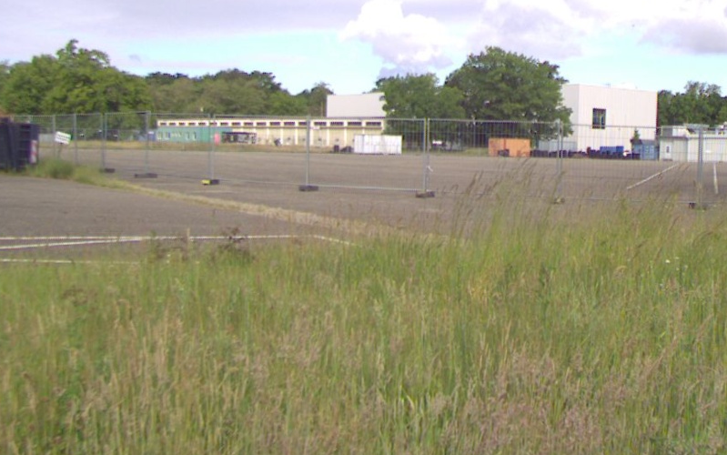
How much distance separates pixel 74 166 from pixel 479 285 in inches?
1055

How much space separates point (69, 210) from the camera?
1558 centimetres

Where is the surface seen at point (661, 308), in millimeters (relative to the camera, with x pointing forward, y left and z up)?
(6198, -2113, -547)

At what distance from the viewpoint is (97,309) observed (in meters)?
5.08

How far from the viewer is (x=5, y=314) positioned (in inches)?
198

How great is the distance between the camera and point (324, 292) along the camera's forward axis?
590 cm

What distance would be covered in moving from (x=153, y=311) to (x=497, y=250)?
2465 mm

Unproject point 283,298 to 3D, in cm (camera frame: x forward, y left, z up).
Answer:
(550, 45, -40)

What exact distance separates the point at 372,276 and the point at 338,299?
59 cm

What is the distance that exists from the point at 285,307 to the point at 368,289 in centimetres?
58

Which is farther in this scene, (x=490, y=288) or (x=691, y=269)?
(x=691, y=269)

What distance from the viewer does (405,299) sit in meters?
5.89

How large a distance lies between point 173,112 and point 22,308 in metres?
23.4

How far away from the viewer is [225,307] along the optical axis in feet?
18.1

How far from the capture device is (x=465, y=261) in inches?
260

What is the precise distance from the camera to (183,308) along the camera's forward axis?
208 inches

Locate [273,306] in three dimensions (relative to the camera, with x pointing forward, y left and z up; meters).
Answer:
(5.67, 0.53, -0.45)

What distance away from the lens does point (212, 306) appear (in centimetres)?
532

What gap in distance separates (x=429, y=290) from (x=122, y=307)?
71.7 inches
